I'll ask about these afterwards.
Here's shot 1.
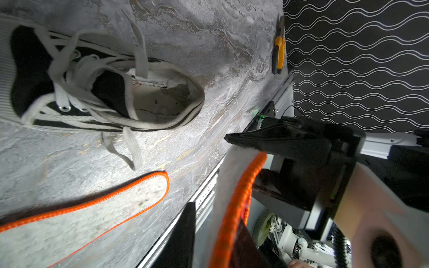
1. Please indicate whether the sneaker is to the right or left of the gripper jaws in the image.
Left
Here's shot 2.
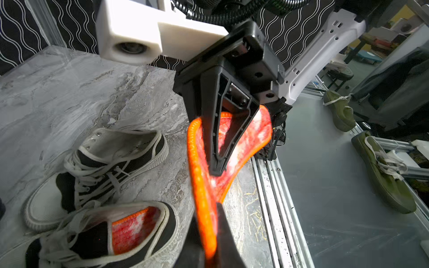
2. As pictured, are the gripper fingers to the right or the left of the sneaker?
Right
